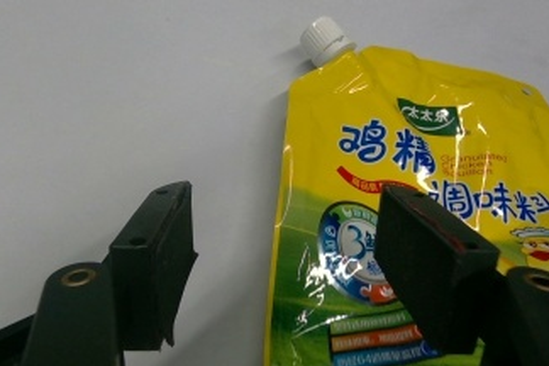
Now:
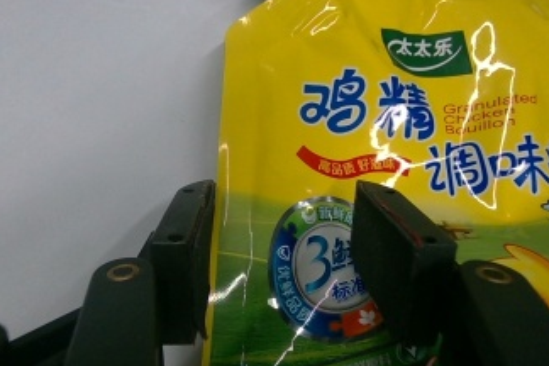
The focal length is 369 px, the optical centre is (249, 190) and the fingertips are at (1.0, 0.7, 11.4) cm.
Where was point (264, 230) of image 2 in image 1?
[315, 214]
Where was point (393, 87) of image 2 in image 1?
[406, 136]
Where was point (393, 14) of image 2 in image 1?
[406, 90]
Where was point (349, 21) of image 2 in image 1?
[376, 89]
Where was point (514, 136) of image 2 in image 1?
[491, 181]
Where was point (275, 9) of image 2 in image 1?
[324, 74]
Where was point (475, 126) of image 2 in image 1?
[463, 172]
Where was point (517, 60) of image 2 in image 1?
[493, 131]
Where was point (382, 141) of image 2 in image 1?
[397, 172]
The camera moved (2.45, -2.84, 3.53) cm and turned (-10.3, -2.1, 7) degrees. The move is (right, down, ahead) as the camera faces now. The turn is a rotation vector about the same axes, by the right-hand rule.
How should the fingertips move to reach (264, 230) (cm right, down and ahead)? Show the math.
Match in image 1: (315, 214)
Lens distortion: small
With the camera's turn undone = (315, 214) rotated by (10.3, 2.1, -7) degrees = (328, 138)
Shift in y = 138 − 230 = -92 px
Pixels from centre = 138 − 190 = -52 px
Depth = (focal length × move down − pixels from centre × move ahead) / shift = (369 × (-2.84) − (-52) × 3.53) / (-92) = (-1047.96 − (-183.56)) / (-92) = -864.4 / (-92) = 9.4 cm
Right of the camera = (x − centre x) × depth / focal length = (264 − 249) × 9.4 / 369 = 0.4 cm
Down from the camera = (y − centre y) × depth / focal length = (230 − 190) × 9.4 / 369 = 1.0 cm
From the fingertips = (right, down, depth) − fingertips = (0.4, 1.0, 9.4) − (1.0, 0.7, 11.4) = (-0.6, 0.3, -2.0) cm
Would the fingertips close on that exact spot? yes
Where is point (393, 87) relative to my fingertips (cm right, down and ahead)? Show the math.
Match in image 1: (406, 136)
Lens distortion: small
With the camera's turn undone = (406, 136) rotated by (10.3, 2.1, -7) degrees = (418, 43)
Shift in y = 43 − 87 = -44 px
Pixels from centre = 43 − 190 = -147 px
Depth = (focal length × move down − pixels from centre × move ahead) / shift = (369 × (-2.84) − (-147) × 3.53) / (-44) = (-1047.96 − (-518.91)) / (-44) = -529.05 / (-44) = 12.0 cm
Right of the camera = (x − centre x) × depth / focal length = (393 − 249) × 12.0 / 369 = 4.7 cm
Down from the camera = (y − centre y) × depth / focal length = (87 − 190) × 12.0 / 369 = -3.3 cm
From the fingertips = (right, down, depth) − fingertips = (4.7, -3.3, 12.0) − (1.0, 0.7, 11.4) = (3.7, -4.0, 0.6) cm
Would the fingertips close on that exact spot? no
